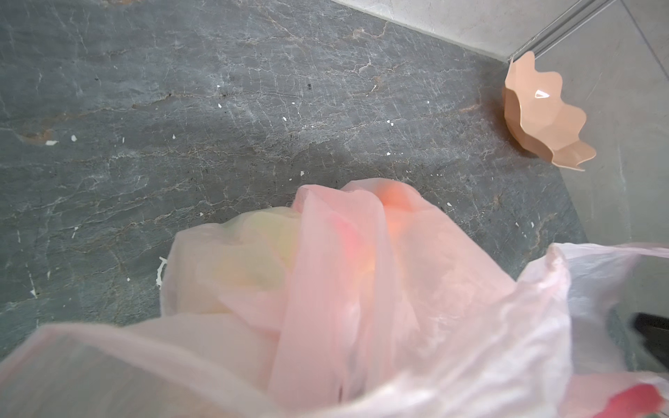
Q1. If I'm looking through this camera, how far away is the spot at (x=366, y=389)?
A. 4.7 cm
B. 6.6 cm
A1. B.

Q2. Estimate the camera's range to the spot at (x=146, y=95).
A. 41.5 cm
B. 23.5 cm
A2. B.

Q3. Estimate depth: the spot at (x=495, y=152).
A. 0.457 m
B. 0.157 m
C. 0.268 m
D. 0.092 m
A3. A.

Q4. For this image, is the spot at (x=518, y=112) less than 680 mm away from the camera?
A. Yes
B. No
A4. A.

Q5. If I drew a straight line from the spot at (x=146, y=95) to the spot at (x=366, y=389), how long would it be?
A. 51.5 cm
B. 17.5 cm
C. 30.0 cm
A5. C.

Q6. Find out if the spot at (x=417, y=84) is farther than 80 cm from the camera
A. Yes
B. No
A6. B.

